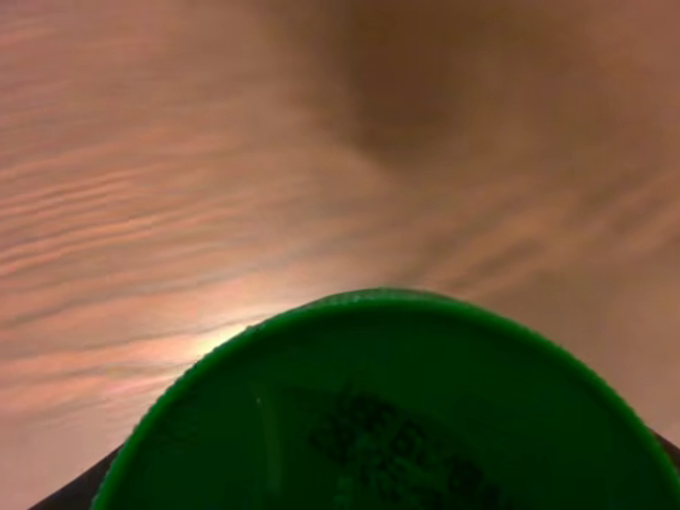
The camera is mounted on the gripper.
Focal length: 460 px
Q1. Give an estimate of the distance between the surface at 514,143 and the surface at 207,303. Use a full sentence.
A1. The estimated distance from the surface at 207,303 to the surface at 514,143 is 7.3 inches.

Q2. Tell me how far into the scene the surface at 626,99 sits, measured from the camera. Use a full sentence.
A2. The depth of the surface at 626,99 is 9.3 inches.

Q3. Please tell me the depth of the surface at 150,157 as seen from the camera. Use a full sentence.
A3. The scene depth at the surface at 150,157 is 9.4 inches.

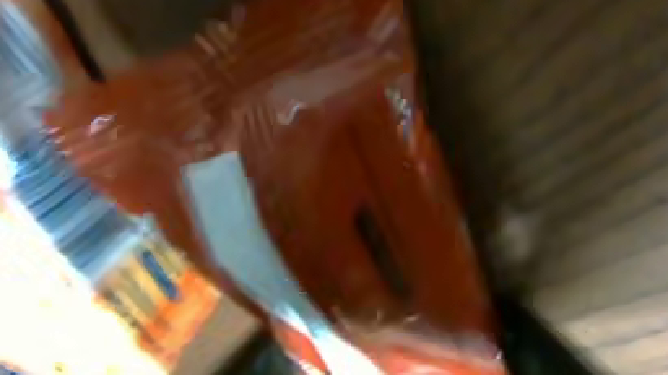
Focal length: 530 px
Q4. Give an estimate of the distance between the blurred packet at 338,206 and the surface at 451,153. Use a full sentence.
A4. The estimated distance from the surface at 451,153 to the blurred packet at 338,206 is 0.8 inches.

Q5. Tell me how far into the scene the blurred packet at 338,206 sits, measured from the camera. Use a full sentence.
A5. The depth of the blurred packet at 338,206 is 2.4 inches.

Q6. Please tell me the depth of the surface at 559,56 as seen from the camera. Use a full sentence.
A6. The scene depth at the surface at 559,56 is 2.2 inches.

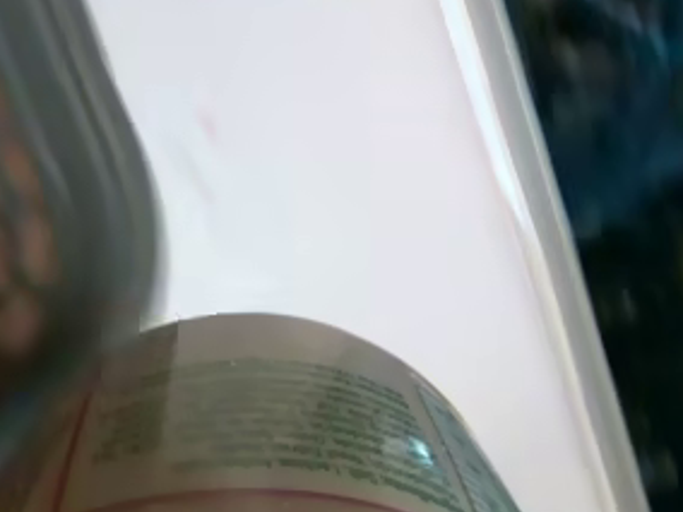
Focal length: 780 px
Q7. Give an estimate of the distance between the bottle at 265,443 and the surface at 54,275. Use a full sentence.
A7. The estimated distance from the surface at 54,275 to the bottle at 265,443 is 9.4 inches.

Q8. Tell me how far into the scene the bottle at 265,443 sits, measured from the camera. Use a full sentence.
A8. The depth of the bottle at 265,443 is 2.9 inches.

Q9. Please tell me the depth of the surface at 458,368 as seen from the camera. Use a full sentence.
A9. The scene depth at the surface at 458,368 is 22.9 inches.

